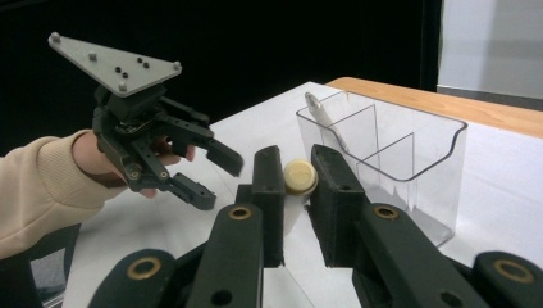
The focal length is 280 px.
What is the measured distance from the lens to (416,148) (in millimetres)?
225

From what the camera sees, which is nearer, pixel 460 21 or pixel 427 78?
pixel 460 21

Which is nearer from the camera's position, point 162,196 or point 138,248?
point 138,248

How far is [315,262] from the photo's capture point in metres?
0.24

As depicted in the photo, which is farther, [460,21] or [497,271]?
[460,21]

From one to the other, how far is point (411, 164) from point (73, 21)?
1.03 meters

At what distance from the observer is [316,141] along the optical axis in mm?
248

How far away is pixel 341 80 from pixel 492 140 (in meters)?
0.40

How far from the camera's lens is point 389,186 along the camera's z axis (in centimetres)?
18.0

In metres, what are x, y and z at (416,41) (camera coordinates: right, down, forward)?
(0.623, -0.476, 1.180)

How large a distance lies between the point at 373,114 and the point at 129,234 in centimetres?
30.9

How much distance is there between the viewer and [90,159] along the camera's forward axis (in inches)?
11.43

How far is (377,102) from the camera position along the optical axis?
243 mm

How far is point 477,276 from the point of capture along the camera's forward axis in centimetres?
5.6

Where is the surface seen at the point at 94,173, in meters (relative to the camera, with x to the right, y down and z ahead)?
(-0.195, 0.022, 0.304)

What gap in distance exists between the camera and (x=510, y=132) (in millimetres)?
315

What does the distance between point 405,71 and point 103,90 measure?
1349 mm

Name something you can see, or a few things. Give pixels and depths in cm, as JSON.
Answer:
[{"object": "cream-white stick", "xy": [297, 180], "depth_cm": 9.1}]
